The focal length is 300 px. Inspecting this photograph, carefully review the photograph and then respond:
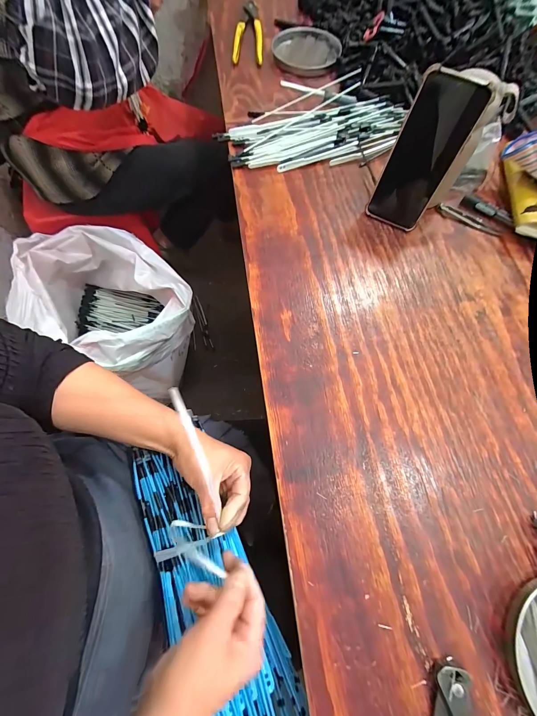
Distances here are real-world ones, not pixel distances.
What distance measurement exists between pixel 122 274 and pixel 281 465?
0.71 meters

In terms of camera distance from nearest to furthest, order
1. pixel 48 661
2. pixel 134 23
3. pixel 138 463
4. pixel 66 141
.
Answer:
pixel 48 661
pixel 138 463
pixel 134 23
pixel 66 141

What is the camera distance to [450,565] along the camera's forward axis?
297mm

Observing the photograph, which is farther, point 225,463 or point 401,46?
point 401,46

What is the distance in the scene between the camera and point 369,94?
0.53m

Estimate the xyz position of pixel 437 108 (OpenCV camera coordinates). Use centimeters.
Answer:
(19.7, -29.0, 34.8)

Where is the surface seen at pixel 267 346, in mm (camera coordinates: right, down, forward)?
(-1, -14, 373)

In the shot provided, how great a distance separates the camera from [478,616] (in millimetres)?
282

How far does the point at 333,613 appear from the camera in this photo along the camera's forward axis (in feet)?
0.92

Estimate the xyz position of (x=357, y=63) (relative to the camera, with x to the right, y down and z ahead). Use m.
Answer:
(0.168, -0.556, 0.564)

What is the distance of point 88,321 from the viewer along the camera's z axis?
0.87 metres

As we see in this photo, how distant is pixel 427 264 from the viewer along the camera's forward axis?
42.9cm

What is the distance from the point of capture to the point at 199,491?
31.1cm

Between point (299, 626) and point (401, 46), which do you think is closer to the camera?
point (299, 626)

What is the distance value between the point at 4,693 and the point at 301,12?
1.05 meters

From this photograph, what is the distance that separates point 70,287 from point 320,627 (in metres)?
1.01

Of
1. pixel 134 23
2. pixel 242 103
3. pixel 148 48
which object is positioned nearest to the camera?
pixel 134 23

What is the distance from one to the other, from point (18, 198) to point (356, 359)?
133.3cm

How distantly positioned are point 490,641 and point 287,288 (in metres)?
0.42

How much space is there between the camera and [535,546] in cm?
30.5

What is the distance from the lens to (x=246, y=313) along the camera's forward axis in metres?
1.18

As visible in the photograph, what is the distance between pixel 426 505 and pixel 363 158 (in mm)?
516

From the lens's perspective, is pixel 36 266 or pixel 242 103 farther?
pixel 36 266
